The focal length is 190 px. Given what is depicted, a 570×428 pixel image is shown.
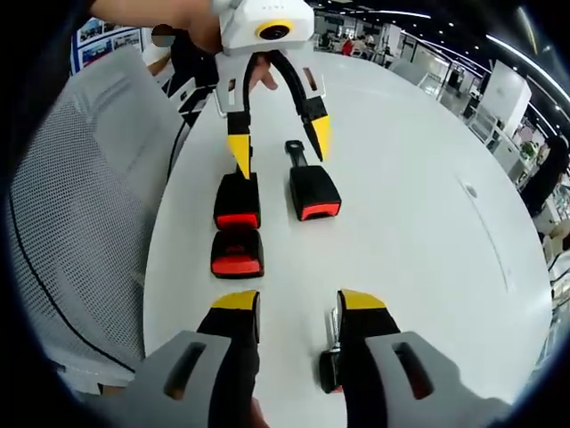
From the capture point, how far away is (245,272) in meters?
0.164

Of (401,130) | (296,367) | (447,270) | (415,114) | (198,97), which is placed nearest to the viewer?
(296,367)

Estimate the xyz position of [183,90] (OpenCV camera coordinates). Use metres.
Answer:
(-0.469, -0.544, 0.603)

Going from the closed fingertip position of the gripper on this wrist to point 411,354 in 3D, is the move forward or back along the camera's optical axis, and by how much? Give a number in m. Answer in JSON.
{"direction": "back", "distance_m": 0.082}

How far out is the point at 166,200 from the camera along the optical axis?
22.9 centimetres

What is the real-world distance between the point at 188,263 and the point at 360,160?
0.306 m

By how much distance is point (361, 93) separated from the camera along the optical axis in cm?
49.5

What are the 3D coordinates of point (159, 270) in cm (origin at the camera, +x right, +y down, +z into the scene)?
(-14.9, 6.5, 17.1)

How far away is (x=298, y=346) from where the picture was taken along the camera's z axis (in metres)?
0.145

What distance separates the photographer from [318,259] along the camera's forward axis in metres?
0.199

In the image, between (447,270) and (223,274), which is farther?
(447,270)

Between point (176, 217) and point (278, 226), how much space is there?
0.134m

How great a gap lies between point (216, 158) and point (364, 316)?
29.6cm

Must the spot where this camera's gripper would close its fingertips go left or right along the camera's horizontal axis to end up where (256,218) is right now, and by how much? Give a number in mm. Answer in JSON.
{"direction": "left", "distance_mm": 39}

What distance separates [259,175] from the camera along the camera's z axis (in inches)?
10.49

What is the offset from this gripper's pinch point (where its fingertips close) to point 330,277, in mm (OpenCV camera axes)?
(39, 5, 62)

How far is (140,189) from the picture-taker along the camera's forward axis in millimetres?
213

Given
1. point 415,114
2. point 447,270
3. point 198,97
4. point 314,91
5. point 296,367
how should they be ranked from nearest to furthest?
1. point 296,367
2. point 314,91
3. point 447,270
4. point 415,114
5. point 198,97

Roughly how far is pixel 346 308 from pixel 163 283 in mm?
188

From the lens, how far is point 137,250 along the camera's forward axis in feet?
0.600

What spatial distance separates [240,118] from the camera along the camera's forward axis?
152mm

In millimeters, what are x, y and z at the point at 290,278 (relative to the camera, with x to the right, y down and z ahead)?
(0, 66, 185)

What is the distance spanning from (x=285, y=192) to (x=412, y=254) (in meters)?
0.193

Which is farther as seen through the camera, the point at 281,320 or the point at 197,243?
the point at 197,243

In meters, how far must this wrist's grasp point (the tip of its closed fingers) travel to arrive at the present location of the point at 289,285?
0.056

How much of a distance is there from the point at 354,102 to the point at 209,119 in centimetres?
37.7

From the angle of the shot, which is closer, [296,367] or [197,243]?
[296,367]
